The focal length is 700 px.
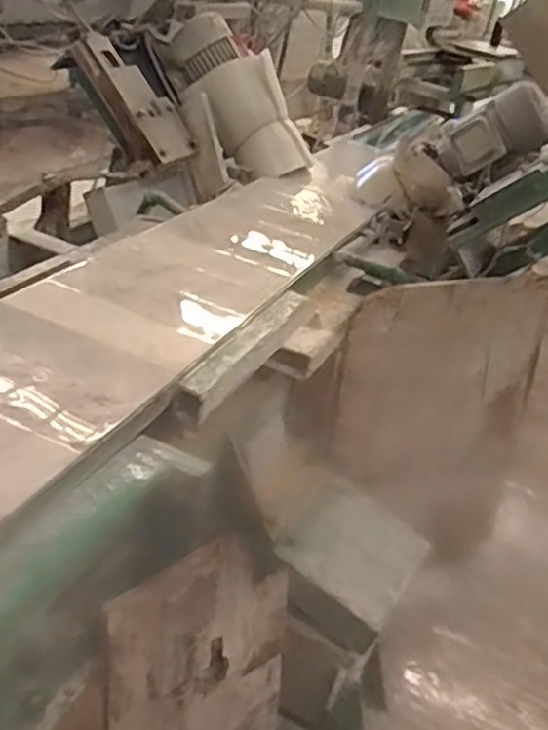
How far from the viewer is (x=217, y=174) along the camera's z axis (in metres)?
1.652

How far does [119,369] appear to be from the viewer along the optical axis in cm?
92.7

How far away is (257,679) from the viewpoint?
107.9cm

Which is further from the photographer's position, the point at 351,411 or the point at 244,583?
the point at 351,411

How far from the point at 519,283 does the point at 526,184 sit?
24.3cm

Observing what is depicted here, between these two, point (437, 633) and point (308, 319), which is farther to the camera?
point (437, 633)

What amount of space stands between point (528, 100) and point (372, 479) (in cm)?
84.7

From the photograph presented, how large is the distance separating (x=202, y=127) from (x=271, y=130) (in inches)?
6.48

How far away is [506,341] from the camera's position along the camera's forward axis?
4.964ft

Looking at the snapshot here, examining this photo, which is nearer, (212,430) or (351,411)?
(212,430)

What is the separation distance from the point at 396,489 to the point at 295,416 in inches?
13.04

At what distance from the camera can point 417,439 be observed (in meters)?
1.540

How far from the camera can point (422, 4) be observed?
200.1 centimetres

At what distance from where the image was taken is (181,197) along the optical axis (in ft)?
5.602

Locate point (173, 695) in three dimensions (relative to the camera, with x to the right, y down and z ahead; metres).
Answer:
(-0.131, 0.432, 0.938)

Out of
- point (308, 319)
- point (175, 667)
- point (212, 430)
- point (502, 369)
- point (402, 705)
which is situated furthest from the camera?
point (502, 369)

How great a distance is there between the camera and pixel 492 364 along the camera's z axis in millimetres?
1527

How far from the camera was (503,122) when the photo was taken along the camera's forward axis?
54.91 inches

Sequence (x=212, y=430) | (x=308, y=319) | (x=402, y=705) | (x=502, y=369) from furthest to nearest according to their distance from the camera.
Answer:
(x=502, y=369) → (x=402, y=705) → (x=308, y=319) → (x=212, y=430)

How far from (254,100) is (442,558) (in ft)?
3.892

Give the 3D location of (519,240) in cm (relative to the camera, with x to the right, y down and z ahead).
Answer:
(48.3, -24.6, 135.1)

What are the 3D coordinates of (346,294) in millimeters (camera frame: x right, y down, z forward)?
(145, -140, 1376)

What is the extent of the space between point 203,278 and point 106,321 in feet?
0.684
